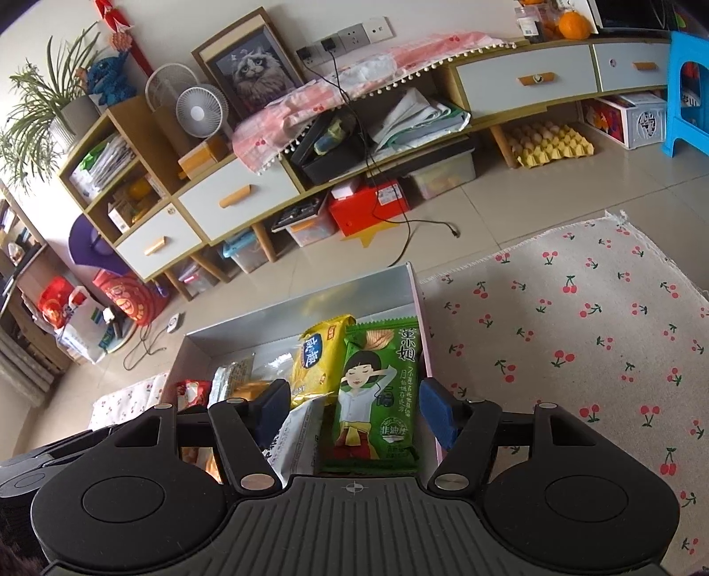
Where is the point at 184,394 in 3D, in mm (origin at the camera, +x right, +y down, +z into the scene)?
(-165, 85, 279)

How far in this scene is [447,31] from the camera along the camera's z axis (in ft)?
2.57

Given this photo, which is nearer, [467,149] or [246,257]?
[467,149]

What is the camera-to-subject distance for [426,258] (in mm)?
822

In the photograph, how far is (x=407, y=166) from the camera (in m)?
0.89

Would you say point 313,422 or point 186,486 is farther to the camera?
point 313,422

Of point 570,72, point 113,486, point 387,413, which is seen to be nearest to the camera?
point 113,486

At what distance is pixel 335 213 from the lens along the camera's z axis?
98.5 cm

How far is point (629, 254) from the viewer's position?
20.2 centimetres

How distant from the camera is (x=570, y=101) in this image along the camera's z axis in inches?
27.45

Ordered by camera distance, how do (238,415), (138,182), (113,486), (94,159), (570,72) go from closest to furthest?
(113,486)
(238,415)
(570,72)
(94,159)
(138,182)

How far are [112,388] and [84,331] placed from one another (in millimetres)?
437

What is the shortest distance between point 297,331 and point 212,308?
952mm

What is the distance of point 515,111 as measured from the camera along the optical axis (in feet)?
2.45

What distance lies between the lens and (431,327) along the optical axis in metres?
0.26

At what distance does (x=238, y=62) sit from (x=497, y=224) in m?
0.97

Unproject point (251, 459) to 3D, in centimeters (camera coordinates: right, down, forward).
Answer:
(-2.2, 3.2, 6.2)

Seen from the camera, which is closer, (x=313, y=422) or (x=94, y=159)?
(x=313, y=422)

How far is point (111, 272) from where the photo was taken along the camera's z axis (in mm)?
1117

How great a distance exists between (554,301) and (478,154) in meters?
0.97

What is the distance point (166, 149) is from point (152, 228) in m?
0.28

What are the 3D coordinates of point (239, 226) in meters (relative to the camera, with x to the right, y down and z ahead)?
(-0.379, -0.257, 1.005)

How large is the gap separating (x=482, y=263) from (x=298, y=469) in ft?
0.74
